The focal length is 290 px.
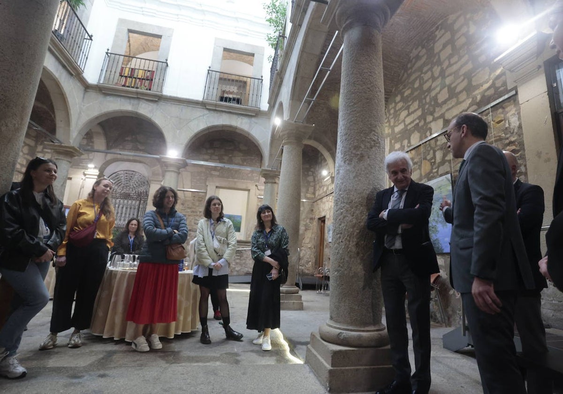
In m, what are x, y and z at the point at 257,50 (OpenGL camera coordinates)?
(-0.94, 5.83, -11.62)

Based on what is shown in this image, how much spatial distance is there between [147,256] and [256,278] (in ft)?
3.56

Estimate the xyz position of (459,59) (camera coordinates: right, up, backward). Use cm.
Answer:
(293, 226, -481)

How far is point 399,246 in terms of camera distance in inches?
73.8

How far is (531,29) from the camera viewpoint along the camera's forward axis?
334cm

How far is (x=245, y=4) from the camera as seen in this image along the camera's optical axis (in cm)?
1238

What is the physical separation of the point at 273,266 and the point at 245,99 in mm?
10592

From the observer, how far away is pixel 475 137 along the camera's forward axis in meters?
1.56

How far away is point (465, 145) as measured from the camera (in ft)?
5.17

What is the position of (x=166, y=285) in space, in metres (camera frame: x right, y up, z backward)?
(-1.12, -0.86, -2.83)

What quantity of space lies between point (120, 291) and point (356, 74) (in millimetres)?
3069

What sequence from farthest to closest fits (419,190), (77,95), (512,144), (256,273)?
(77,95) → (512,144) → (256,273) → (419,190)

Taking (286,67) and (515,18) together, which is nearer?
(515,18)

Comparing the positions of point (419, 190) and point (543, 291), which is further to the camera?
point (543, 291)

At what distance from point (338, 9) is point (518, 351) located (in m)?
3.22

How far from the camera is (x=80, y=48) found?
914 centimetres

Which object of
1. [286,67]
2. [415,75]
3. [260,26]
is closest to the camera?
[415,75]

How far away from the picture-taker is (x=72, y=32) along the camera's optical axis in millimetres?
8852

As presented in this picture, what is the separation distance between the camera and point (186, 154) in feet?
38.4

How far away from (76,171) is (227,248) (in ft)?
34.8

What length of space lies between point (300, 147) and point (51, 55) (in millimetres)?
6949

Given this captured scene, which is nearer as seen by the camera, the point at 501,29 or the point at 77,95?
the point at 501,29

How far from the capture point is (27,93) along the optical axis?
1974mm
